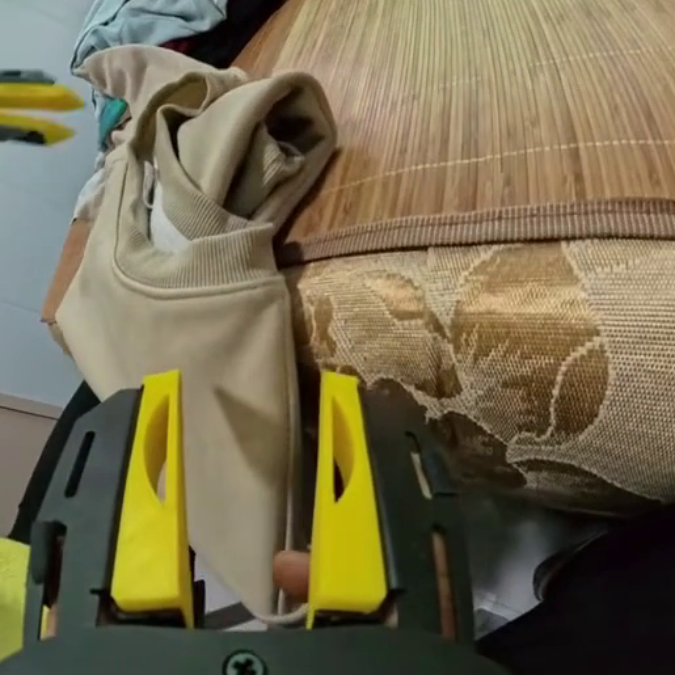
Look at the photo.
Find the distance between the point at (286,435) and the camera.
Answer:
281mm
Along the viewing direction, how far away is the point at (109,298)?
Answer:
331mm
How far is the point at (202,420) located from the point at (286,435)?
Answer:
75mm
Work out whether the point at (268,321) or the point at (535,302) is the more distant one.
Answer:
the point at (268,321)
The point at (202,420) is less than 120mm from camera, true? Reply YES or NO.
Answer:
NO
